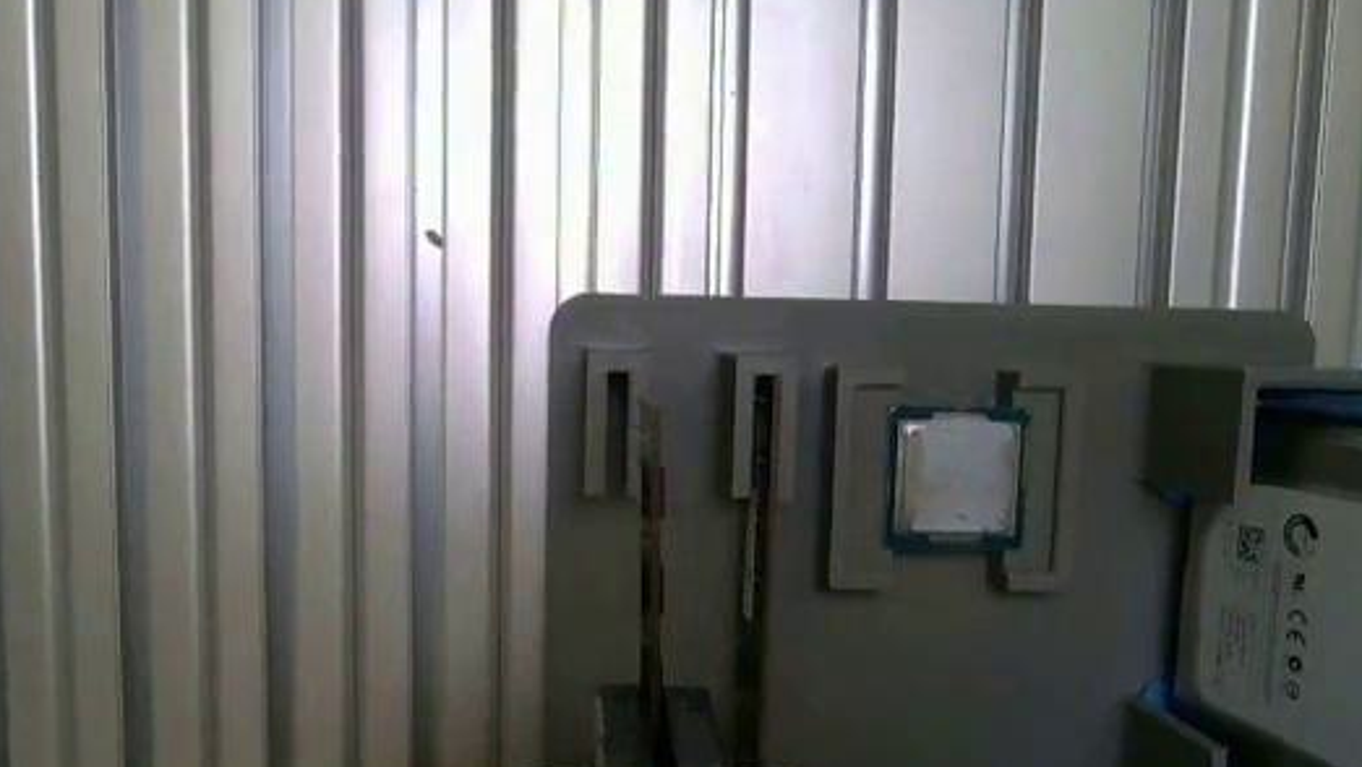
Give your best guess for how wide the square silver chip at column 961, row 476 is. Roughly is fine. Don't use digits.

thirty-five millimetres

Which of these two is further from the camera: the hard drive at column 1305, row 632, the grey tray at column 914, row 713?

the grey tray

